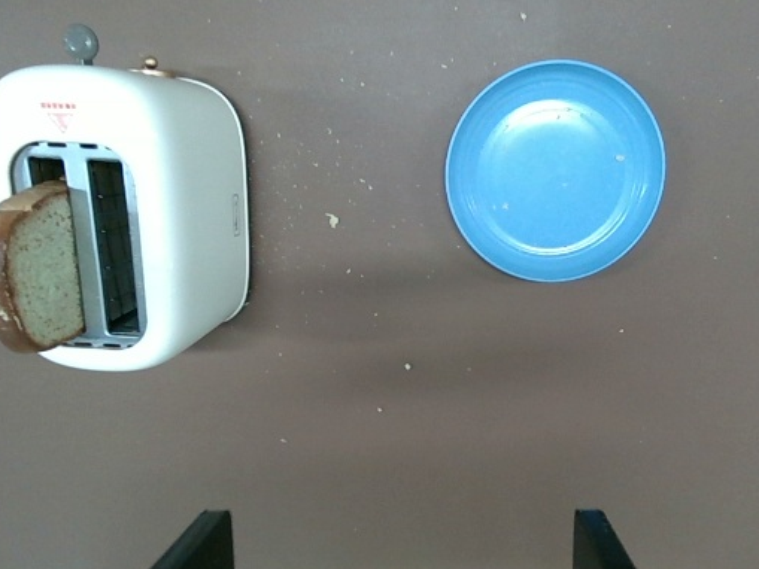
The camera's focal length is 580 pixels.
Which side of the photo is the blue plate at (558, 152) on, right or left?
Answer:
right
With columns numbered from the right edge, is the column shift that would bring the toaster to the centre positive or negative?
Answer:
negative
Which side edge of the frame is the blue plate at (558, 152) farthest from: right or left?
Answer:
left
